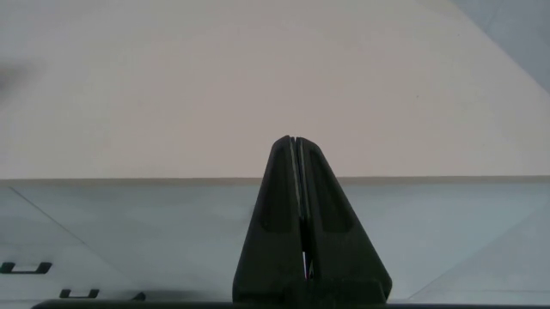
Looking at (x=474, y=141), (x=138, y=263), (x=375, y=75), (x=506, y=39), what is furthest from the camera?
(x=506, y=39)

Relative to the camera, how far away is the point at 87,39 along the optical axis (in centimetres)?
59.8

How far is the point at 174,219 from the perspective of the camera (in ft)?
1.503

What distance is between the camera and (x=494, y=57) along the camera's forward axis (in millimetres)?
557

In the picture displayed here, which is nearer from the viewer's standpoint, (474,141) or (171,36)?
(474,141)

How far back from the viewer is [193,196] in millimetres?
396

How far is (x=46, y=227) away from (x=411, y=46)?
77.5 cm

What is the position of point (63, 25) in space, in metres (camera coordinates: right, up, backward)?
(-0.485, 0.296, -0.641)

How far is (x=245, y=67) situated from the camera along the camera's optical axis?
1.733 feet

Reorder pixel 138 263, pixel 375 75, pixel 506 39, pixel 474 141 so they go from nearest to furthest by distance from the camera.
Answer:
1. pixel 474 141
2. pixel 375 75
3. pixel 138 263
4. pixel 506 39

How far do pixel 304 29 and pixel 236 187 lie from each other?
0.431m

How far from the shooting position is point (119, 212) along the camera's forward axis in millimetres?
429

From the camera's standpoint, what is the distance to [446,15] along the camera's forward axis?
2.263ft

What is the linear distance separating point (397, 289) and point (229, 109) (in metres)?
0.735

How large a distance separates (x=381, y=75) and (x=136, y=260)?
0.652 meters

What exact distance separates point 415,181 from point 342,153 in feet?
0.351

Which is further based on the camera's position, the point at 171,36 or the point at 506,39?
the point at 506,39

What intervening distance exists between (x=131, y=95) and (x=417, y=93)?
489mm

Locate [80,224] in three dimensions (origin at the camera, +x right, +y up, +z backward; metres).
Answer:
(-0.326, -0.121, -0.469)

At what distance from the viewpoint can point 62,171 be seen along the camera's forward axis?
1.219 feet

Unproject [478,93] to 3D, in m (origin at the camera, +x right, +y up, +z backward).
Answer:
(0.356, 0.103, -0.481)

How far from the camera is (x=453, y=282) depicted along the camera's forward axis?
804 millimetres

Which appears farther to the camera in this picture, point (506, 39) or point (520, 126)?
point (506, 39)
